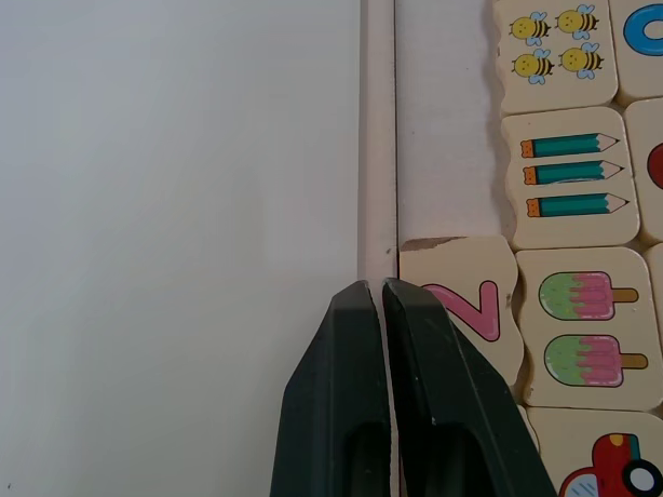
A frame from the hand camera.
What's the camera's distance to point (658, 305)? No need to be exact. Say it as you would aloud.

Four inches

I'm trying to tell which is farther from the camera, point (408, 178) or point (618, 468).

Point (408, 178)

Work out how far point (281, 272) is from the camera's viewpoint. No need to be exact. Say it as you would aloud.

Five inches

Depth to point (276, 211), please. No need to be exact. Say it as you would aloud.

Five inches

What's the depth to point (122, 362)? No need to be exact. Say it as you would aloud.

Five inches

